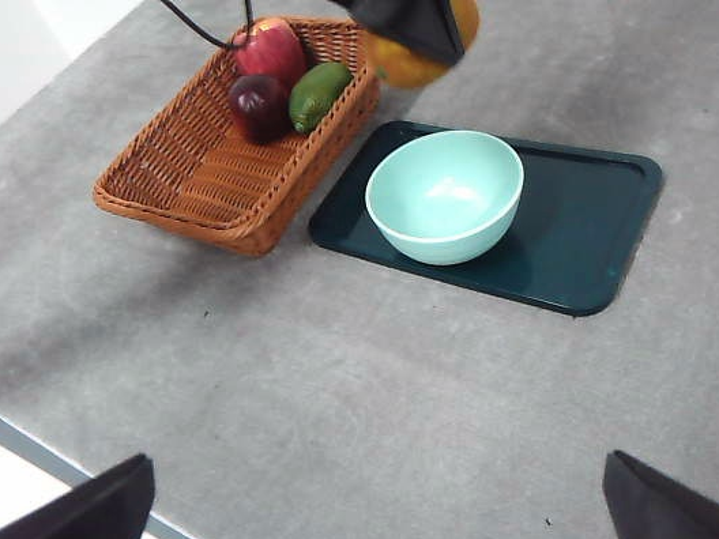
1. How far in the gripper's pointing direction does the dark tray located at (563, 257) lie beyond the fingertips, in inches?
Around 14 in.
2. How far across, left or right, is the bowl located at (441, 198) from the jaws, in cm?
Right 5 cm.
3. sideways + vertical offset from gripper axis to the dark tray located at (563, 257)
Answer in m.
Right 0.14 m; down 0.05 m.
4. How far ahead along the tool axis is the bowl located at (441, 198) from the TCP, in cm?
Around 42 cm.
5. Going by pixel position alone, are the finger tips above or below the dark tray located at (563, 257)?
Below.
